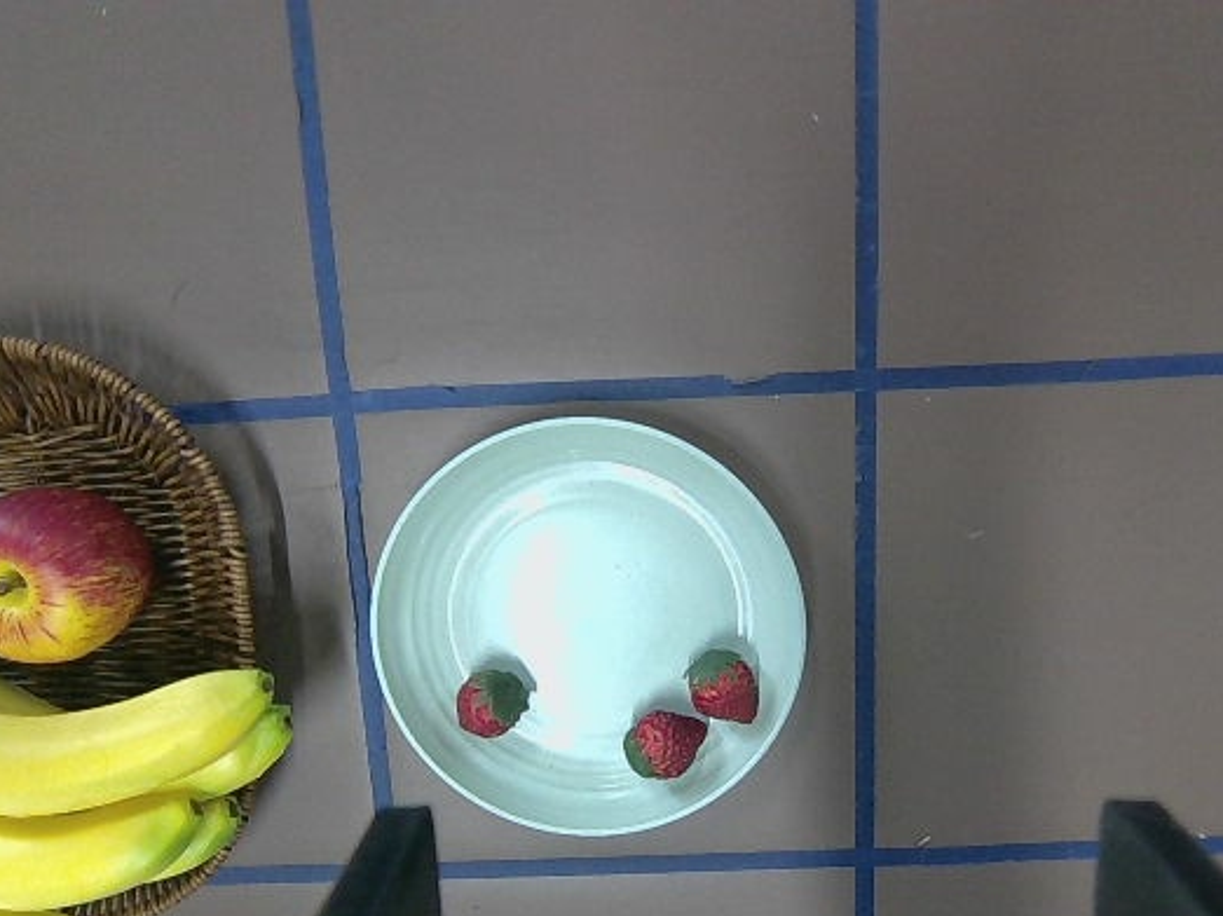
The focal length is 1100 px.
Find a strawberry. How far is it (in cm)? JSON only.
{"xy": [664, 739], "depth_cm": 50.3}
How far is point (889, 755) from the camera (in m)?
0.533
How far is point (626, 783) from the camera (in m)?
0.525
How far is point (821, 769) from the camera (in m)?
0.535
